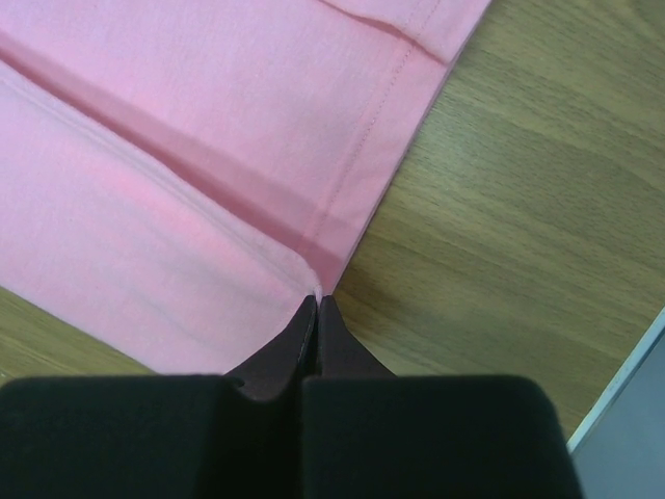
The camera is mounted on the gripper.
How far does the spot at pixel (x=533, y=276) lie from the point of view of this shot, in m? approximately 0.182 metres
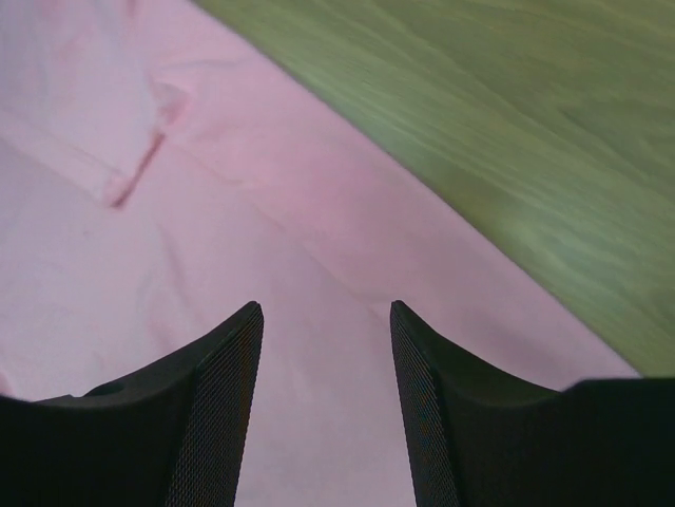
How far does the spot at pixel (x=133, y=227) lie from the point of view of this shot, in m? approximately 0.292 metres
